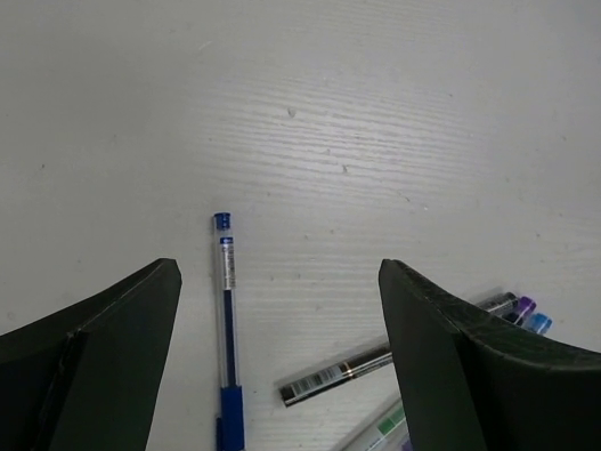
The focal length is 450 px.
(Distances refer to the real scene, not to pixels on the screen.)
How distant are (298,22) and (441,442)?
214 millimetres

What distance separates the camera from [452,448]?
0.272 ft

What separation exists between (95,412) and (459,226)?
21.3cm

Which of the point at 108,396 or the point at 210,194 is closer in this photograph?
the point at 108,396

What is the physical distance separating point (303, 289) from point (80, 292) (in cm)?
10.6

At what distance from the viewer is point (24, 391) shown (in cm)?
6.5

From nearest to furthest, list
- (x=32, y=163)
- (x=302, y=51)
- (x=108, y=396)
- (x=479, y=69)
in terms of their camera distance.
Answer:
(x=108, y=396), (x=32, y=163), (x=302, y=51), (x=479, y=69)

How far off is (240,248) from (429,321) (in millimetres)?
140

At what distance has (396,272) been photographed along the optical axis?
0.417 feet

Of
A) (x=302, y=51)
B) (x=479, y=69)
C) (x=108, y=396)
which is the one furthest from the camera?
(x=479, y=69)

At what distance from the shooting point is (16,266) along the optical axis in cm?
19.7

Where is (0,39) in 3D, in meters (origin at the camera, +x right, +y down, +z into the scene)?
(-0.138, -0.086, 0.201)

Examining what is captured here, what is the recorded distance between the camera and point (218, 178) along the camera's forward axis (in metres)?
0.222

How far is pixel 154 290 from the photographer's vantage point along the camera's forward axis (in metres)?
0.124

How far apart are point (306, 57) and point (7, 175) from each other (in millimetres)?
156

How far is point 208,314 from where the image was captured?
217 mm

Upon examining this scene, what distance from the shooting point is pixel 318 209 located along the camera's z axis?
0.766 ft

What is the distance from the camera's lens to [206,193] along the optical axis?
0.220 meters

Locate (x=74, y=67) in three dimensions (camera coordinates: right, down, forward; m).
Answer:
(-0.107, -0.075, 0.208)

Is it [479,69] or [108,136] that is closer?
[108,136]

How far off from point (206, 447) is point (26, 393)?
169 mm

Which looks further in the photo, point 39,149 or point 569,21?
point 569,21

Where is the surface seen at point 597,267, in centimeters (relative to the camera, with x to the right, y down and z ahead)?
(18.2, 2.6, 27.4)
